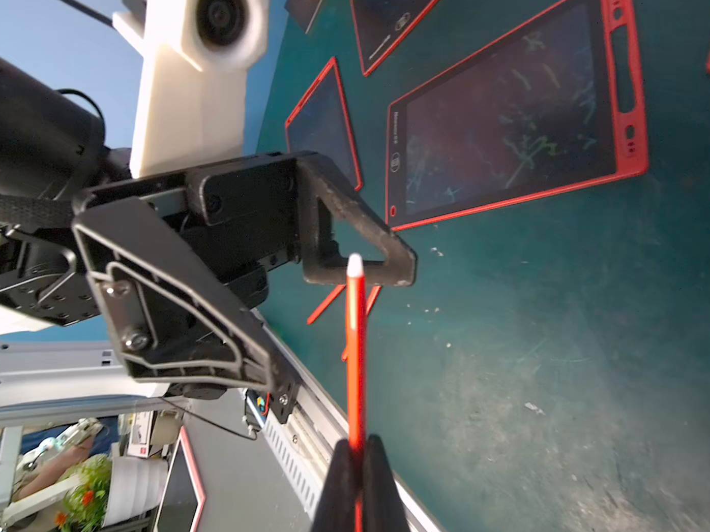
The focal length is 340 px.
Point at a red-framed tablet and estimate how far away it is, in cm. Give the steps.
Position in the image: (525, 126)
Endpoints: (387, 131), (641, 72)
Size in the image = √((641 - 387)² + (131 - 72)²) = 261 px
Physical size ≈ 22.3 cm
Depth = focal length × physical size / size in the image = 340 × 22.3 / 261 = 29.0 cm
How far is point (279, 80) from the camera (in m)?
0.640
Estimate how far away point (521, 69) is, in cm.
28.6
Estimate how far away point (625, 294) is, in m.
0.215
